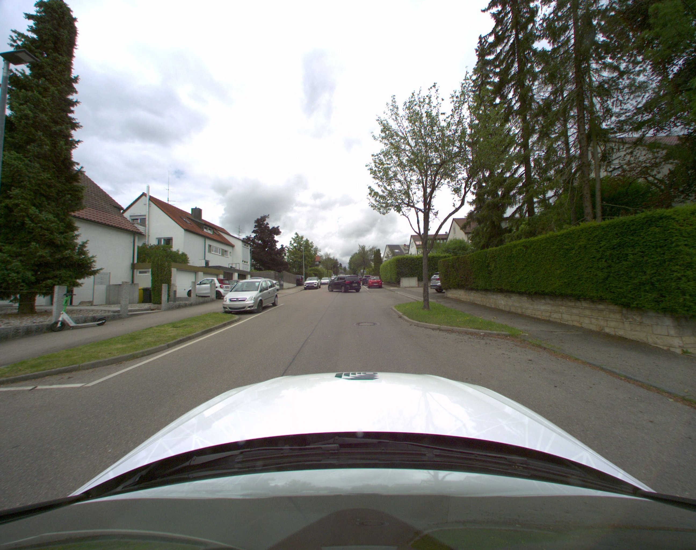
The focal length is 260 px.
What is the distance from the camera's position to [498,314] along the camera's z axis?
29.8 feet

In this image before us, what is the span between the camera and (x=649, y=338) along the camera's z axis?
5.10 metres

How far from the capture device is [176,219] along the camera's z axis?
29341 millimetres

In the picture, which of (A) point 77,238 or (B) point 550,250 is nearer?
(B) point 550,250

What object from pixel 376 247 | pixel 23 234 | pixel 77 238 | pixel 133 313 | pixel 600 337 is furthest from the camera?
pixel 376 247

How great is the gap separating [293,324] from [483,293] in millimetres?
8336

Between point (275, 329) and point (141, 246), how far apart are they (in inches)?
902

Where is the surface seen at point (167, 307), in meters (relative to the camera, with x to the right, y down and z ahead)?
(-9.35, 1.70, 13.13)

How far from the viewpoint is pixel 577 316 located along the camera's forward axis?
22.2ft

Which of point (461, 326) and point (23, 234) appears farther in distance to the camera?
point (23, 234)

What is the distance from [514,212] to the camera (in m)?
11.5

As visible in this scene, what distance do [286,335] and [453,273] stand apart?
10200 mm

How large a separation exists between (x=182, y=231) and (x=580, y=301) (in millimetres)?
33241

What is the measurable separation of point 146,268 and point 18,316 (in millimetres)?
10026

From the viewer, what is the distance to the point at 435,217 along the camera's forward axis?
10876mm

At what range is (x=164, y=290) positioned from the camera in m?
12.9

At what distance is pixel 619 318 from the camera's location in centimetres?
571

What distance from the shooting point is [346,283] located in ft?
79.0

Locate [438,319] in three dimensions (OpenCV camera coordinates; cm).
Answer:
(259, 138, 790)

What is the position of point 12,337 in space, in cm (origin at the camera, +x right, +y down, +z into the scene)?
(-921, 170, 705)

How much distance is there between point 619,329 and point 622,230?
217 cm

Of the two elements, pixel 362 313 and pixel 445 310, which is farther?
pixel 362 313

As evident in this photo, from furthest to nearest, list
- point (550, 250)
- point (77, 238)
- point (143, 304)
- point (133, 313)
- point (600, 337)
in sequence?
point (143, 304), point (133, 313), point (77, 238), point (550, 250), point (600, 337)
